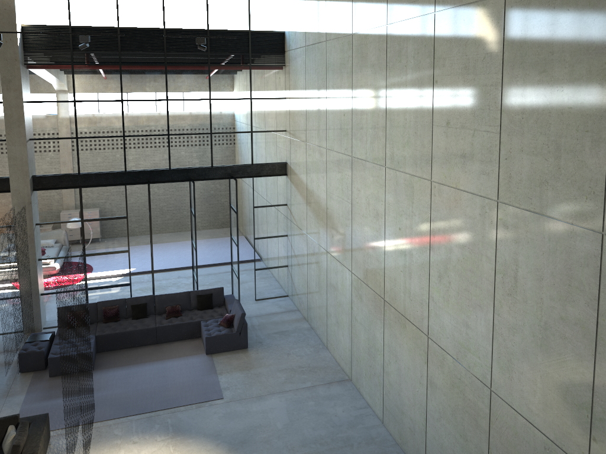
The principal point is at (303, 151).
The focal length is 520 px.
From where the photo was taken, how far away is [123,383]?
1042 cm

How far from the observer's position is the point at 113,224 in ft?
43.0

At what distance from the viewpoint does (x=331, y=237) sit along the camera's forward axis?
11136 mm

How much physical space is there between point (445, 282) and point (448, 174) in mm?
1480

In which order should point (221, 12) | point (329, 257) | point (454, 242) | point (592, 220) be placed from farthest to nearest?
point (221, 12)
point (329, 257)
point (454, 242)
point (592, 220)

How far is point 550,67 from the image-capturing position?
505 cm

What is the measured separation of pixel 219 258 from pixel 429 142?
1221 cm

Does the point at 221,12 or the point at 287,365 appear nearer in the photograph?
the point at 287,365

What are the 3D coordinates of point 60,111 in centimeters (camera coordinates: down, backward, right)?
(-95, -1243, -580)

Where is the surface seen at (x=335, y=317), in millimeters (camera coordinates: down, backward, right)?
(3578, -11146, 692)

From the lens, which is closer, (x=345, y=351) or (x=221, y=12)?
(x=345, y=351)

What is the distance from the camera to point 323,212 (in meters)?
11.6

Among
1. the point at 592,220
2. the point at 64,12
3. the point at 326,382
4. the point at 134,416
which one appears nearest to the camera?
the point at 592,220

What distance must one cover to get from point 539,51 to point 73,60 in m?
10.7

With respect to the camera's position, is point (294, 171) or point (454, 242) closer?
point (454, 242)

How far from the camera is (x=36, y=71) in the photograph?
40.0 feet

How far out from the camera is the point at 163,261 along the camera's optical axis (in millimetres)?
17556

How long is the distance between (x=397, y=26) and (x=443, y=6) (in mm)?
1240

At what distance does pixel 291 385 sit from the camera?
1030 cm

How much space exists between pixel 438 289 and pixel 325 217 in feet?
14.8

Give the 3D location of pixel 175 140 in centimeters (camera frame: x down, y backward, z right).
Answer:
(-28, -1333, -327)

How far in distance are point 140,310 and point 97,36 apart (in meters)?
6.64

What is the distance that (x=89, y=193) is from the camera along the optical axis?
12.8m
